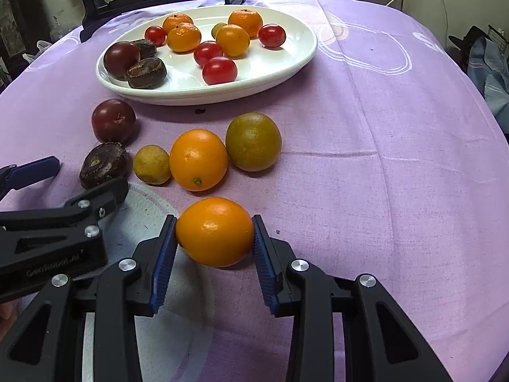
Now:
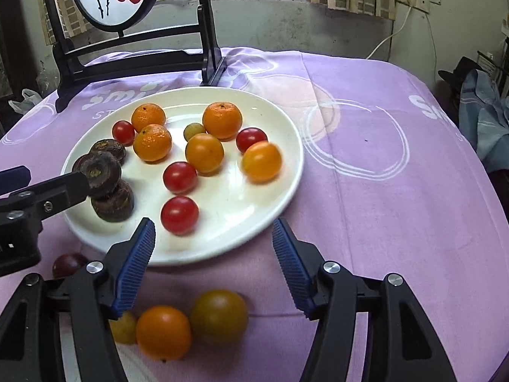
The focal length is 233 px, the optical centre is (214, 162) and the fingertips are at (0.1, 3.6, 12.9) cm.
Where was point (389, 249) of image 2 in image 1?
[399, 119]
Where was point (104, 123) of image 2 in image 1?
[136, 30]
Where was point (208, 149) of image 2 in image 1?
[237, 35]
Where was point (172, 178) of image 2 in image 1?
[203, 52]
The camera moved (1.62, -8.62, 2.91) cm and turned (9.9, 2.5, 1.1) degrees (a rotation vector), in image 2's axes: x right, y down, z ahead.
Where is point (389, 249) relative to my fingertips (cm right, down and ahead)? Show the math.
In image 1: (399, 119)
Lens distortion: too large to triangulate
Depth ≈ 14.5 cm
Right of the camera ≈ 14.7 cm
Down from the camera ≈ 7.3 cm
Offset = (right, down, depth) - fingertips = (14.7, 7.3, 14.5) - (0.1, 3.6, 12.9) = (14.6, 3.7, 1.6) cm
If I closed now, would that point be between the fingertips? no
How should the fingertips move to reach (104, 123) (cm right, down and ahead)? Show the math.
In image 1: (136, 30)
Lens distortion: too large to triangulate
Depth ≈ 28.6 cm
Right of the camera ≈ -14.8 cm
Down from the camera ≈ -5.2 cm
Offset = (right, down, depth) - fingertips = (-14.8, -5.2, 28.6) - (0.1, 3.6, 12.9) = (-14.9, -8.8, 15.7) cm
If I closed now, would that point be between the fingertips? no
